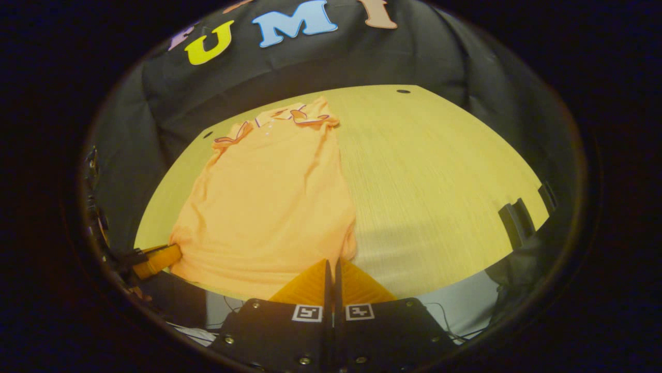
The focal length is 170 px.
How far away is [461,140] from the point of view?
0.815ft

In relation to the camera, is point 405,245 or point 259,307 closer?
point 259,307

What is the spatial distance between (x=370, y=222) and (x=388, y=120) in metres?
0.276

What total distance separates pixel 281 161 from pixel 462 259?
324 mm

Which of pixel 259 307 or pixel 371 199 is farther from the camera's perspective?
pixel 371 199

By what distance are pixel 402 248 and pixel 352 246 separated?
0.178 ft

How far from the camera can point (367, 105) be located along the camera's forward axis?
39.9 cm

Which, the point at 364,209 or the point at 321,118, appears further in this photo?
the point at 321,118

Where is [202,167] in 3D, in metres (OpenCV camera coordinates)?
(-0.359, -0.075, 0.351)

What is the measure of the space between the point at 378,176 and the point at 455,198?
0.119 m

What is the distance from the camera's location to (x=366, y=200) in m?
0.205

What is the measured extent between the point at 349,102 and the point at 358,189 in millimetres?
372

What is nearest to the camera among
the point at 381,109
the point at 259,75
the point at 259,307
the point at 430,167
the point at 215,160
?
the point at 259,307

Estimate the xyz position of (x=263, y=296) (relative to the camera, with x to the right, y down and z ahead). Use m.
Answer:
(-0.075, 0.132, 0.136)

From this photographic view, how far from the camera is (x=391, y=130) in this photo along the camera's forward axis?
30.0 cm

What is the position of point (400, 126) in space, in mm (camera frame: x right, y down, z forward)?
(148, -157, 307)

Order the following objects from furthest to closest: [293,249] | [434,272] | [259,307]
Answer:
[293,249] → [434,272] → [259,307]

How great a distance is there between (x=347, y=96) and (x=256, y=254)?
582 millimetres

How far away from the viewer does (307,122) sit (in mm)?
337

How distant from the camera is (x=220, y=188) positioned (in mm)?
269

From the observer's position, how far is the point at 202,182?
28.5 cm

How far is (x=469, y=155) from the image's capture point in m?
0.221

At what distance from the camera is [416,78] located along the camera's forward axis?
1.659 feet
